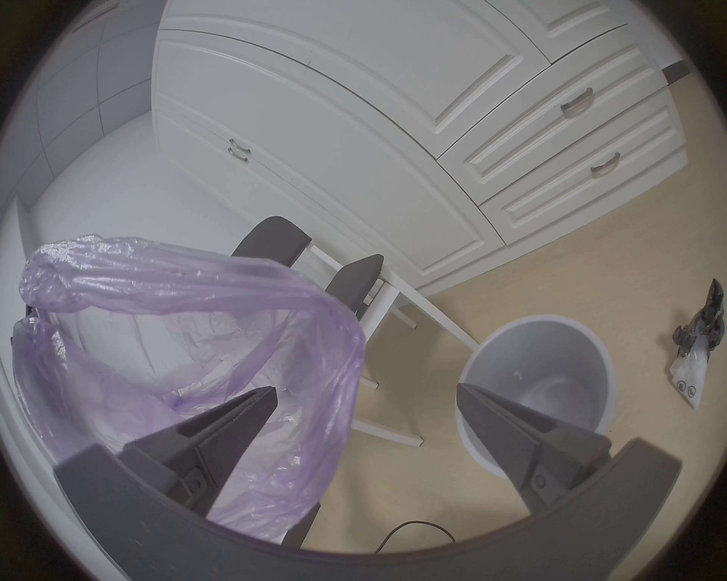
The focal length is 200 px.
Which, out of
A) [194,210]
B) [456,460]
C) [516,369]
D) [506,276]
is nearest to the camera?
[516,369]

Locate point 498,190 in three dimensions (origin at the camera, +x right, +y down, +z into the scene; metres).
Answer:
(0.378, -0.280, 0.444)

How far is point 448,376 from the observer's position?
575 mm

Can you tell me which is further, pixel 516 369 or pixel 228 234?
pixel 228 234

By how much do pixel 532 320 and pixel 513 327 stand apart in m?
0.033

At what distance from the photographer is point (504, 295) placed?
22.24 inches

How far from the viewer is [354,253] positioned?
86.7 cm

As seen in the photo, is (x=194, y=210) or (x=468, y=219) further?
(x=194, y=210)

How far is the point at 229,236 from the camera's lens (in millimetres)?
932

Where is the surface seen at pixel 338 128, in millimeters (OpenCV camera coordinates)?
(-72, -466, 461)

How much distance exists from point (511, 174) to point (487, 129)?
0.440ft

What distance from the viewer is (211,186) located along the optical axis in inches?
31.26

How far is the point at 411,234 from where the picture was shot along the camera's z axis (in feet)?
2.239

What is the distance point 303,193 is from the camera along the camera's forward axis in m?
0.690

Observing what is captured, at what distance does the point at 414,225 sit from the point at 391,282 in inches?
12.85

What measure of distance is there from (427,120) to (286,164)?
1.609ft

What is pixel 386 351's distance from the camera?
0.964m

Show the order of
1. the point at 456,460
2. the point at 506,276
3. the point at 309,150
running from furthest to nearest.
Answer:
1. the point at 506,276
2. the point at 309,150
3. the point at 456,460

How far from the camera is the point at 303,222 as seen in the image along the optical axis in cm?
81.3

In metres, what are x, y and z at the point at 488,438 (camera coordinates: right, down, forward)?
(0.052, 0.061, 0.061)

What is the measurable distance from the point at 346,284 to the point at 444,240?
40.4 cm

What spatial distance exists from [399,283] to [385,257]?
411 mm

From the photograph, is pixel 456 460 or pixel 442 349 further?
pixel 442 349
